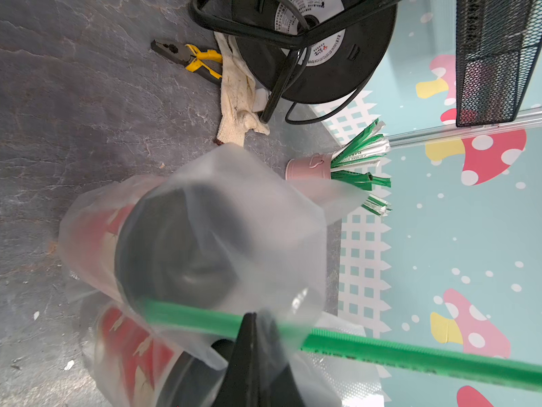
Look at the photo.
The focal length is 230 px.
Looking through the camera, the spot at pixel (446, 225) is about 28.9 in away.
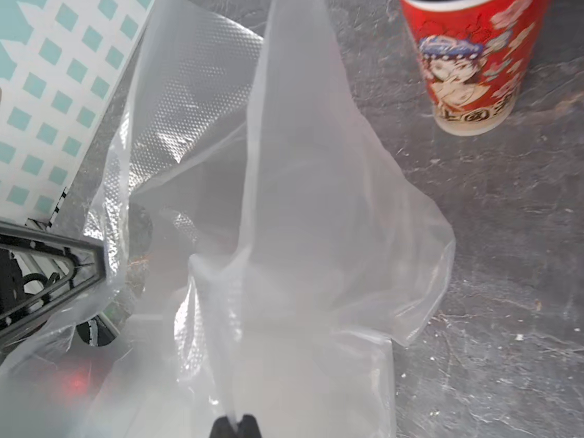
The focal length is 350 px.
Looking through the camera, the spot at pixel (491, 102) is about 11.4 in away.
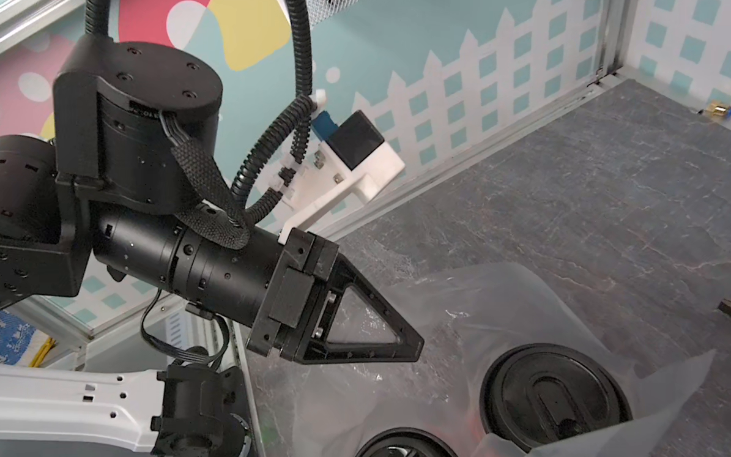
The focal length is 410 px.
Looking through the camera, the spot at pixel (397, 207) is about 26.8 in away.
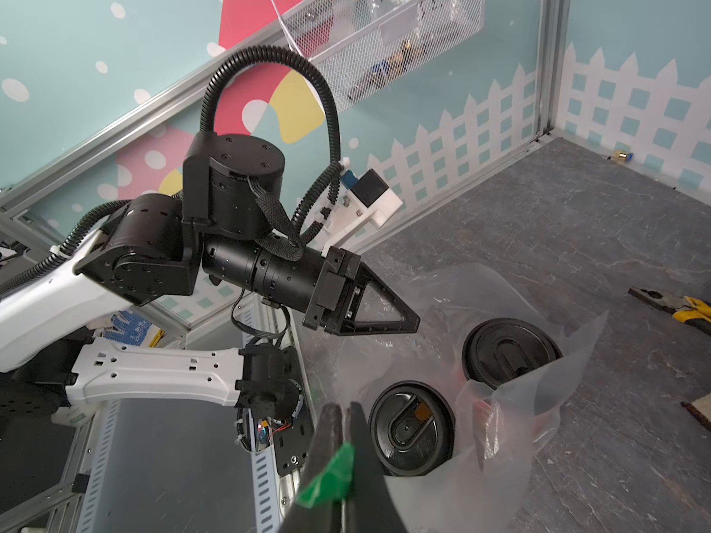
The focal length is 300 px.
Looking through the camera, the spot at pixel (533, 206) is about 23.8 in away.
